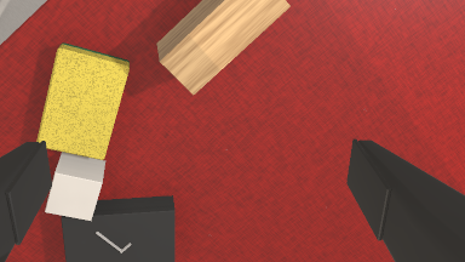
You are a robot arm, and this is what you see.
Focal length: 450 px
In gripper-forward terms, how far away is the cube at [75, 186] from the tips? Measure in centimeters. About 28.5 centimeters.
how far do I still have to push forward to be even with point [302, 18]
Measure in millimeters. About 370 millimeters.
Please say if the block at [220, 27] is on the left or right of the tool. Right.
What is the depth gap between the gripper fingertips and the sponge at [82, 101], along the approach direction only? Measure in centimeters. About 31.3 centimeters.
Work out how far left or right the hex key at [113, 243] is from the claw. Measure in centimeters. Left: 10.5 centimeters.
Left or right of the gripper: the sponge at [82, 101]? Left.
